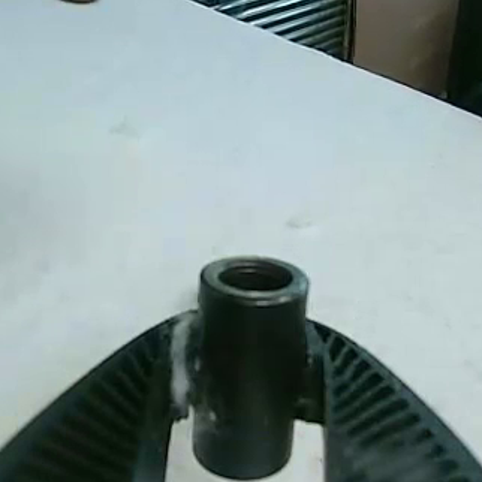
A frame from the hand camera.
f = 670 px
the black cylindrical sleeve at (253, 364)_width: 1.9 centimeters.
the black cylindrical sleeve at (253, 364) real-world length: 4.2 centimeters.
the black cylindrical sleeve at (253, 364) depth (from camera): 12.0 centimeters.
